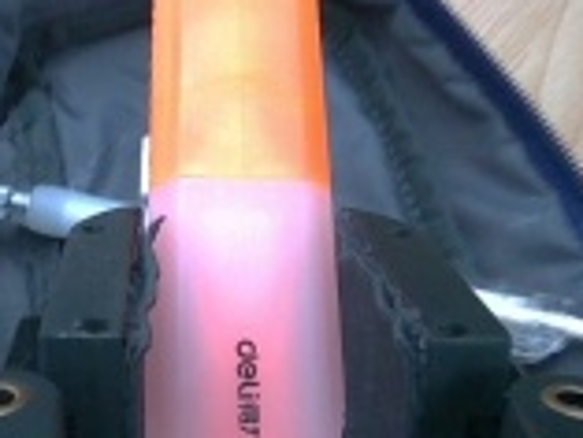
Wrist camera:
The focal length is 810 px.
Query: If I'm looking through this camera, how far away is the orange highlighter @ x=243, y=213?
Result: Roughly 95 mm from the viewpoint.
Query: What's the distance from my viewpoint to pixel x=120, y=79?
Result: Its depth is about 220 mm.
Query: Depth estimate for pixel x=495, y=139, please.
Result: 207 mm from the camera.
